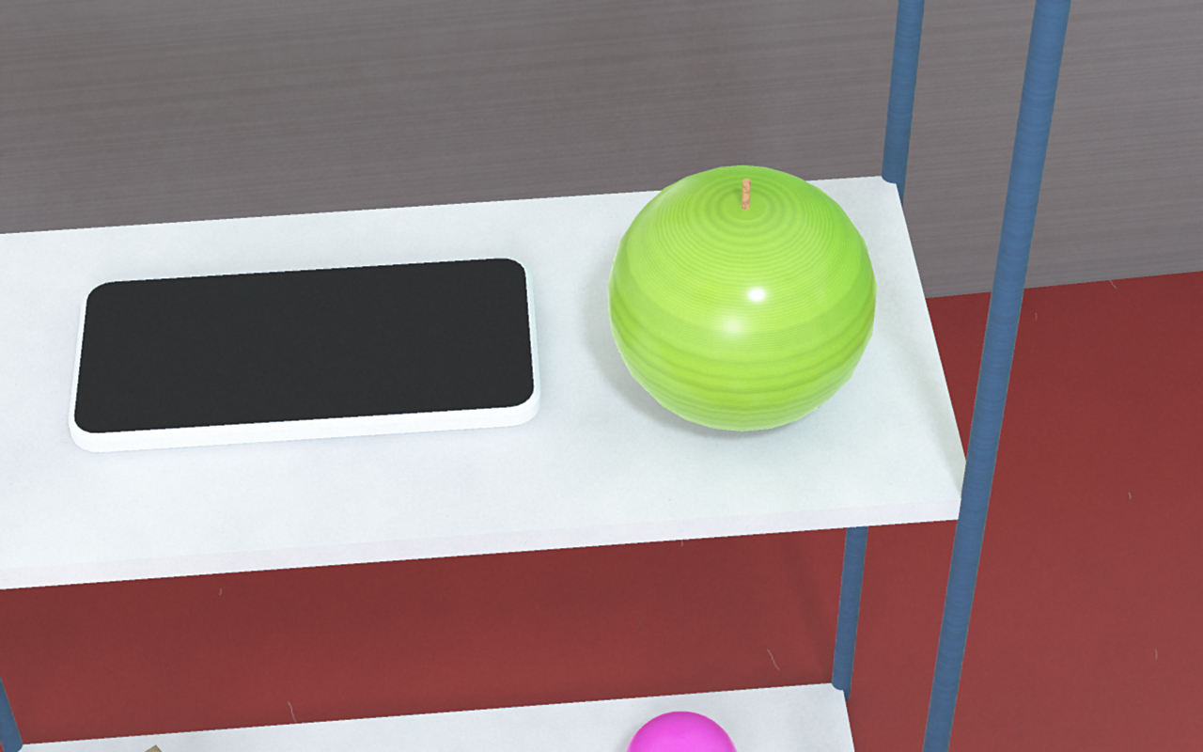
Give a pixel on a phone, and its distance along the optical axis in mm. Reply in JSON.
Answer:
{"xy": [304, 354], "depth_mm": 764}

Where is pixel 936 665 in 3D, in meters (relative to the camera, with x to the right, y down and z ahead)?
(0.113, 0.098, 0.790)

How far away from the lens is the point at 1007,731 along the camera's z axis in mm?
1045

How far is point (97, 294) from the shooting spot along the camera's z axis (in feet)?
2.572

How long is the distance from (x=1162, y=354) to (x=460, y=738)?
16.67 inches

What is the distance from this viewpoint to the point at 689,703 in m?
1.046

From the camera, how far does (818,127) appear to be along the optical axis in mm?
1138

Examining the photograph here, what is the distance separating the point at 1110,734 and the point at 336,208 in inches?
17.26

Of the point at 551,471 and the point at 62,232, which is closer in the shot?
the point at 551,471

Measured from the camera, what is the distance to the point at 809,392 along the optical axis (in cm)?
71.2

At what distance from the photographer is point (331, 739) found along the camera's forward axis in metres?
1.035

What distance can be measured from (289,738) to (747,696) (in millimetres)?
204

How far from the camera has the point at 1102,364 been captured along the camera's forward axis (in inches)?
47.20

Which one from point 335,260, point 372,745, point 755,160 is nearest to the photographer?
point 335,260

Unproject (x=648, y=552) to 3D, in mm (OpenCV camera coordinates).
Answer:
(23, 84, 1118)

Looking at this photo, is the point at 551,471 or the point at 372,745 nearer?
the point at 551,471

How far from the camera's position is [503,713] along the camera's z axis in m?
1.044

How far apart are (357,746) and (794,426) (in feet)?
1.182
